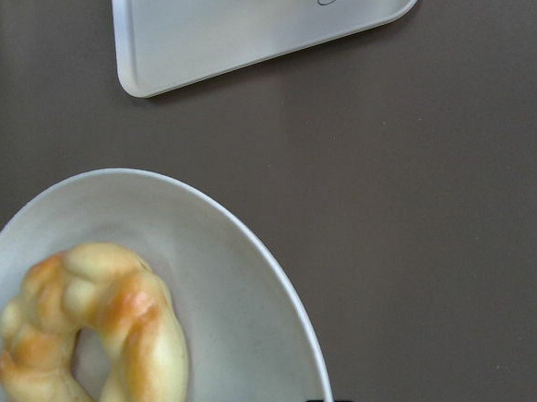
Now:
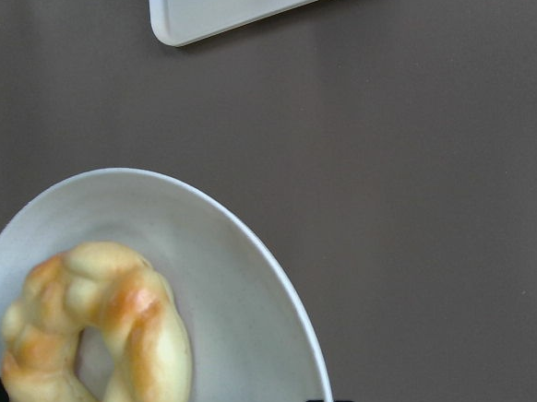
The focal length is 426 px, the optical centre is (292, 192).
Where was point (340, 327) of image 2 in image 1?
hidden
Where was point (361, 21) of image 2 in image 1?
[332, 76]
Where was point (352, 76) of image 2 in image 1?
[325, 133]
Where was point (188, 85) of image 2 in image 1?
[158, 138]
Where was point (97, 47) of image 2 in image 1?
[66, 97]
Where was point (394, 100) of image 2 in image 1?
[368, 159]
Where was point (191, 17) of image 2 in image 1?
[160, 69]
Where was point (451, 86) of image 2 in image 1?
[426, 145]
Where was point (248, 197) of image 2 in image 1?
hidden
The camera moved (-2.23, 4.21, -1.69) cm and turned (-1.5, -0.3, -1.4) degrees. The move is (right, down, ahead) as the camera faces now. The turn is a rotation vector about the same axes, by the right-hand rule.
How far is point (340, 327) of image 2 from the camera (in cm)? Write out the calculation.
Match in image 1: hidden, so can't triangulate
Depth by eye ≈ 36.3 cm
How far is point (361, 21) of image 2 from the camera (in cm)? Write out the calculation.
Match in image 1: (332, 76)
Lens distortion: small
With the camera's turn undone = (332, 76) rotated by (1.5, 0.3, 1.4) degrees = (338, 65)
Shift in y = 65 - 21 = 44 px
Pixels from centre = 65 - 192 = -127 px
Depth = (focal length × move down - pixels from centre × move ahead) / shift = (426 × 4.21 - (-127) × (-1.69)) / 44 = (1793.46 - 214.63) / 44 = 1578.83 / 44 = 35.9 cm
